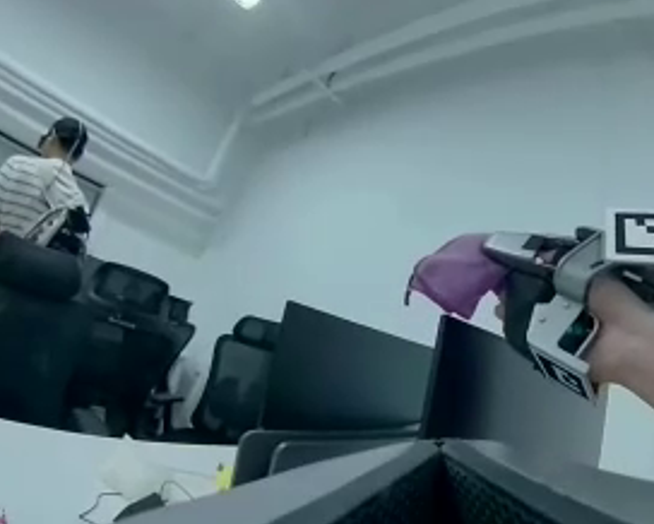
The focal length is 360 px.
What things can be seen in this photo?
There are office chairs, dark monitors, a white table, a person in a striped shirt and cap, a hand-held gripper, a purple cloth and pipes near the ceiling.
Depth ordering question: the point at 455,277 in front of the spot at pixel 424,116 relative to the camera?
Yes.
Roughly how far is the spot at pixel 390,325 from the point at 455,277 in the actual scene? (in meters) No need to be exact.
~1.5 m
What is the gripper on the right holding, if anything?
A piece of purple cloth
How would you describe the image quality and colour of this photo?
The photo is somewhat soft and blurry, with a cool bluish-green tint.
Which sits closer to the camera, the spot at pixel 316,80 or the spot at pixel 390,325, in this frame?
The spot at pixel 390,325 is nearer.
